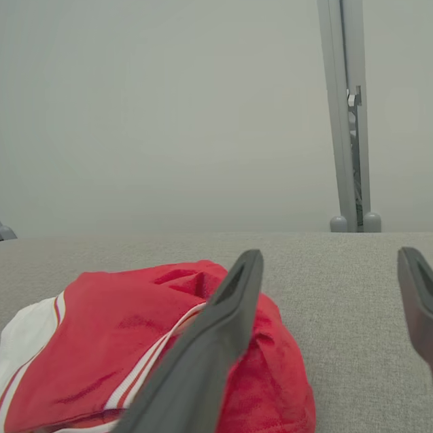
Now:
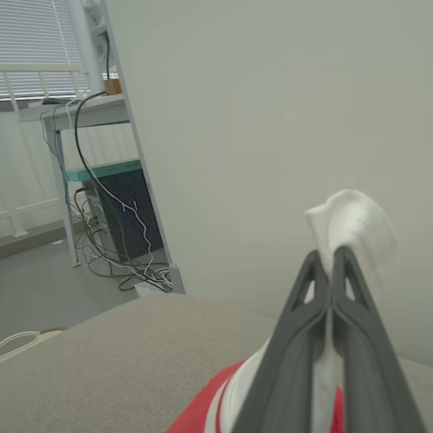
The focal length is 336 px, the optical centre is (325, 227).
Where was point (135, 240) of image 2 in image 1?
out of view
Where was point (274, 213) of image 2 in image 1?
[112, 141]
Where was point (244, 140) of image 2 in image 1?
[55, 63]
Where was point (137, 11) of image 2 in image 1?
out of view
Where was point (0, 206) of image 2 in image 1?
out of view
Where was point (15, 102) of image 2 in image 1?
out of view
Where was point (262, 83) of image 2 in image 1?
out of view
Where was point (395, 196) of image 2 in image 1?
[228, 103]
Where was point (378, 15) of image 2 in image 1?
out of view
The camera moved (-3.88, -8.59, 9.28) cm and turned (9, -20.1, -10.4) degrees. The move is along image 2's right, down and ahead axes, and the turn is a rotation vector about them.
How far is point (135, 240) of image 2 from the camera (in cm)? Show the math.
Same point in image 1: out of view, so can't triangulate
Depth by eye ≈ 173.3 cm
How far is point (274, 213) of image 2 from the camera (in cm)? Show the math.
Same point in image 1: (112, 141)
Lens distortion: small
Without the rotation = (112, 141) rotated by (-9, 20.1, 10.4) degrees = (266, 182)
Parallax in y = 182 - 213 = -31 px
Pixels from centre = 182 - 227 = -45 px
Depth = (focal length · move down - pixels from centre · move ahead) / parallax = (336 · (-8.59) - (-45) · 9.28) / (-31) = (-2886.24 - (-417.6)) / (-31) = -2468.64 / (-31) = 79.6 cm
